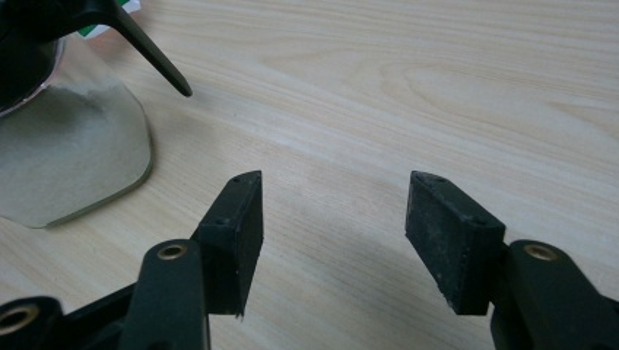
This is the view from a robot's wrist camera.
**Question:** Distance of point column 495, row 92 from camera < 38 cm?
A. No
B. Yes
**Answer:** B

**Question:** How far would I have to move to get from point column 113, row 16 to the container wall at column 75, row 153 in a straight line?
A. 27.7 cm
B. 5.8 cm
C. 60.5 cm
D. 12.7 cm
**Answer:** B

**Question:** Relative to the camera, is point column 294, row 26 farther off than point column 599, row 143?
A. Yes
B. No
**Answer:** A

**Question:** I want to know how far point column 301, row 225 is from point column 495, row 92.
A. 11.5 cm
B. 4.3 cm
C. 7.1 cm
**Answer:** A

